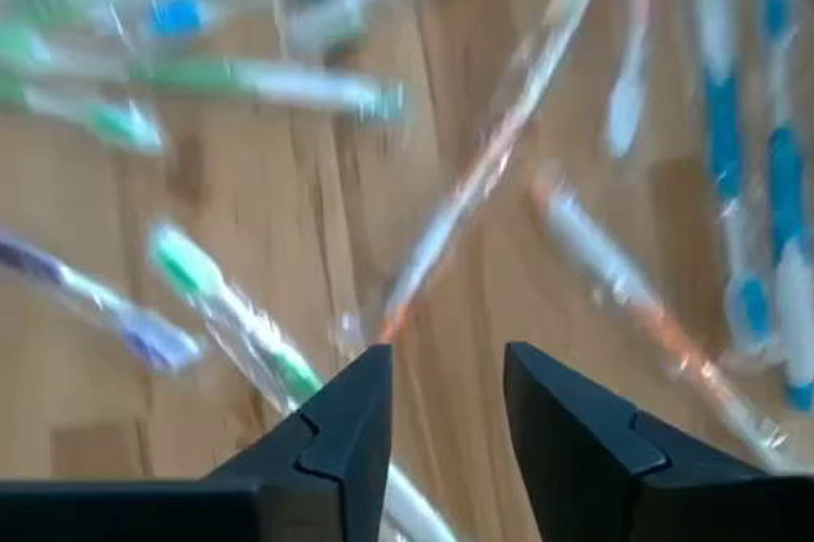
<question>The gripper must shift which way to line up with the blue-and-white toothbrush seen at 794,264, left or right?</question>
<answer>right</answer>
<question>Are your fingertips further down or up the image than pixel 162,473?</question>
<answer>up</answer>
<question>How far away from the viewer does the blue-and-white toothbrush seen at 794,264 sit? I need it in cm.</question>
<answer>22 cm</answer>
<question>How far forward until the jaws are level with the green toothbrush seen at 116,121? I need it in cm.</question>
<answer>14 cm</answer>
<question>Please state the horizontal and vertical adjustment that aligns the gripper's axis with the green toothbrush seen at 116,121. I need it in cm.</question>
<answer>left 13 cm, then up 4 cm</answer>
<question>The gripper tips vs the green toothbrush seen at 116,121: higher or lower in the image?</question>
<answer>lower</answer>
